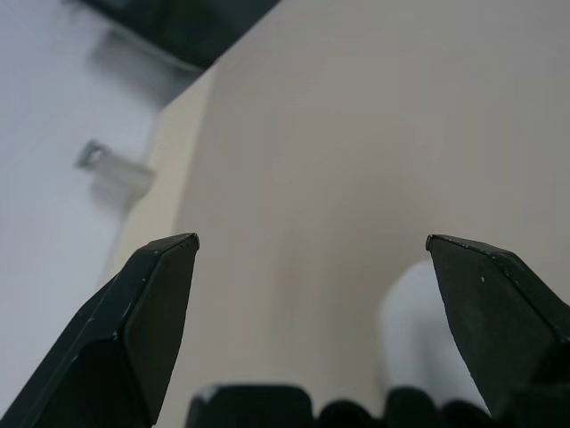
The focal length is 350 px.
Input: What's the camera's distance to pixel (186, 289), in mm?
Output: ~87 millimeters
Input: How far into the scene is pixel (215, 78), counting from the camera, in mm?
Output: ~656 millimeters
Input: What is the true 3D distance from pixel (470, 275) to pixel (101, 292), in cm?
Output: ~7.8 centimeters
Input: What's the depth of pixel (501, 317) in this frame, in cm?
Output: ~7.0 centimeters
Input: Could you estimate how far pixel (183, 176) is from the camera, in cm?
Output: ~53.7 centimeters
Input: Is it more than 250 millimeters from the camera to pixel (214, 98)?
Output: Yep
